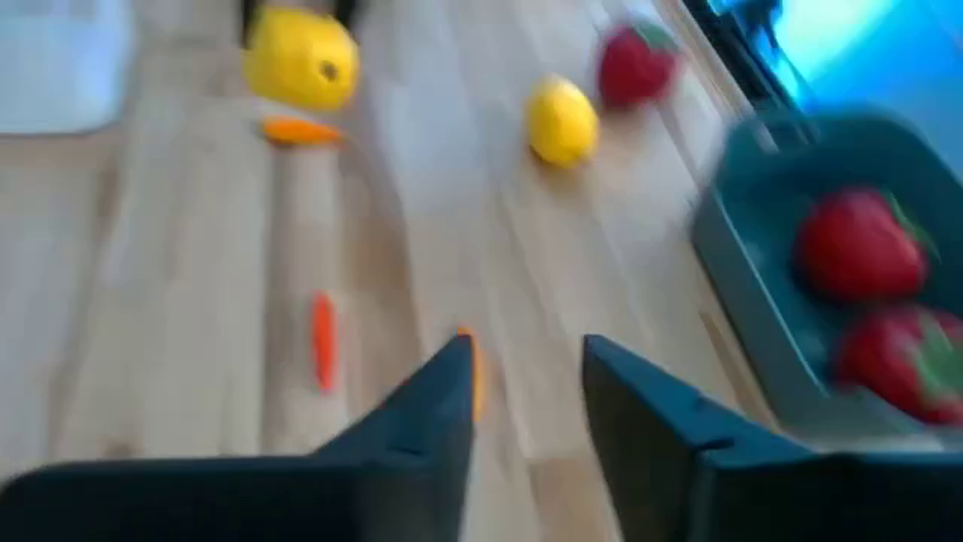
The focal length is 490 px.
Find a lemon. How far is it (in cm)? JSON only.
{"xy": [563, 119], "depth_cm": 33.6}
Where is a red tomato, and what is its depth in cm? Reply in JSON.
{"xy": [861, 256], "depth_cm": 28.8}
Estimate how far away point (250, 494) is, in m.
0.034
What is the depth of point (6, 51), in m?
0.268
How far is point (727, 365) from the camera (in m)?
0.300
